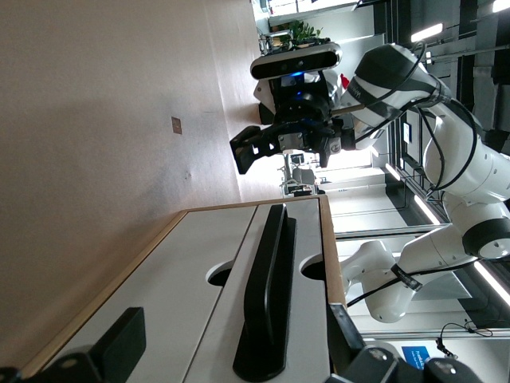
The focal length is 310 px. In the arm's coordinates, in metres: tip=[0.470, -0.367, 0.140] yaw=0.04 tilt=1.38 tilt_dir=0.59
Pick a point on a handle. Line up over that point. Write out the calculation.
Handle: pixel (268, 303)
Going straight down, the gripper lands at: (12, 320)
Gap right in the image ≈ 0.016 m
Gap up in the image ≈ 0.005 m
Image right, in the arm's axes = (cos(yaw), sin(yaw)) = (cos(0.04), sin(0.04)) = (0.999, 0.040)
Image up, in the arm's axes = (-sin(yaw), cos(yaw)) = (-0.040, 0.999)
Move = gap right × image right + gap up × image up = 0.016 × (0.999, 0.040) + 0.005 × (-0.040, 0.999) = (0.016, 0.006) m
Target = tip + move = (0.470, -0.367) + (0.016, 0.006) = (0.486, -0.361) m
Length of the move = √(0.016² + 0.006²) = 0.017 m
Lined up to begin with (within 0.02 m)? 0.017 < 0.02, so yes
